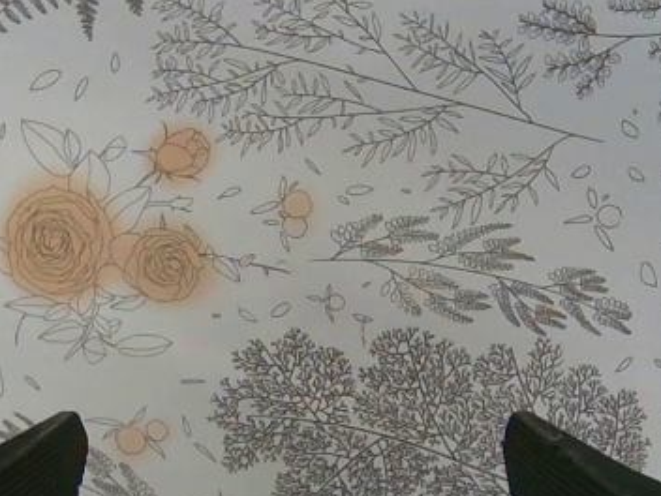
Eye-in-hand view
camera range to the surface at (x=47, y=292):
26.7 centimeters
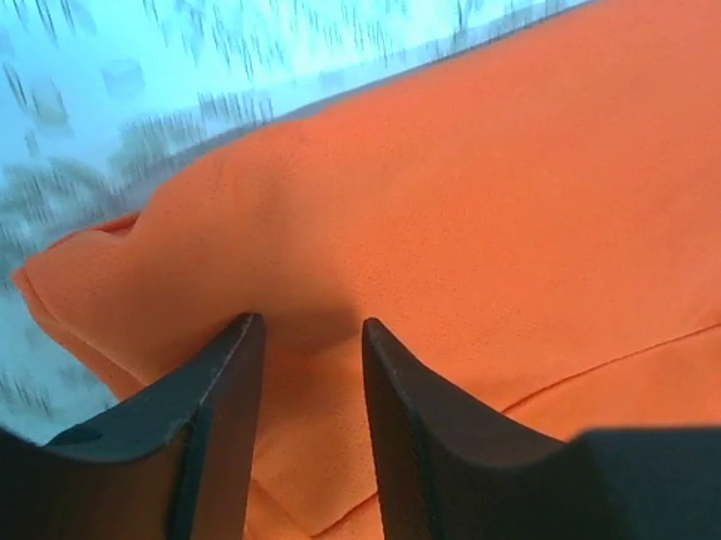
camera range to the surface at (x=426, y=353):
16.4 centimeters
